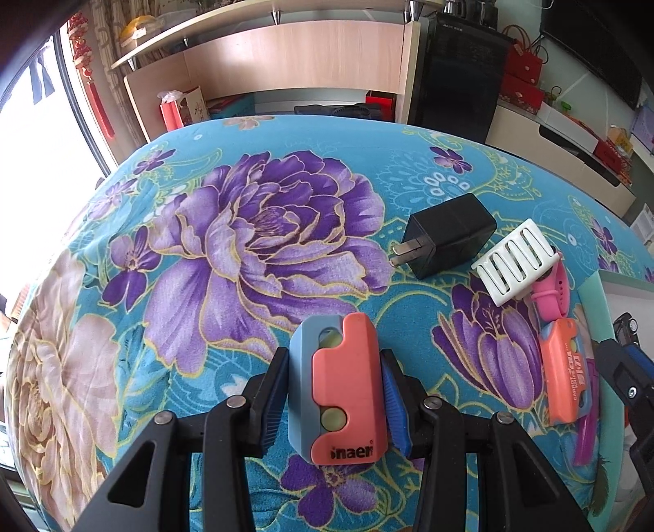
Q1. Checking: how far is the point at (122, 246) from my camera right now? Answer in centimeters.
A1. I'd estimate 16 centimeters.

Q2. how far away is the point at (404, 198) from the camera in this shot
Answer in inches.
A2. About 7 inches.

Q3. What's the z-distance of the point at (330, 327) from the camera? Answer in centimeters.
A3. Estimated at 11 centimeters.

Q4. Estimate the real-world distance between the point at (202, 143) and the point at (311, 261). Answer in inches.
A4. The distance is about 10 inches.

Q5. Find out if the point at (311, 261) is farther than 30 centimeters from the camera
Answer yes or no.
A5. No.

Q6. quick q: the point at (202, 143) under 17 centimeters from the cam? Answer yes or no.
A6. No.

